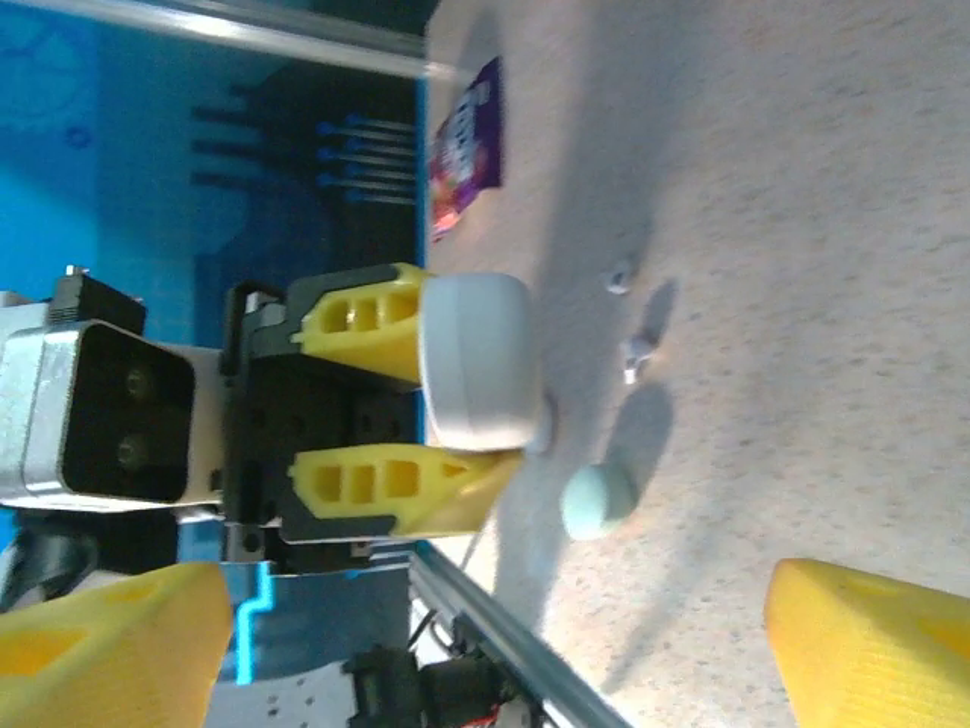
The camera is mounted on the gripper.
The charging case at (478,361) relative to the end effector axis, up/down, as seen from the wrist camera (mm)? -> up: 12 mm
Align with the earbuds at (637,357): left or right? -> right
Which direction and how far sideways to align the fingertips with the charging case at (478,361) (mm)? -> left: 4 mm
Along the line the hand is pointing, how far ahead of the fingertips does the charging case at (478,361) lie (mm)? -> 58 mm
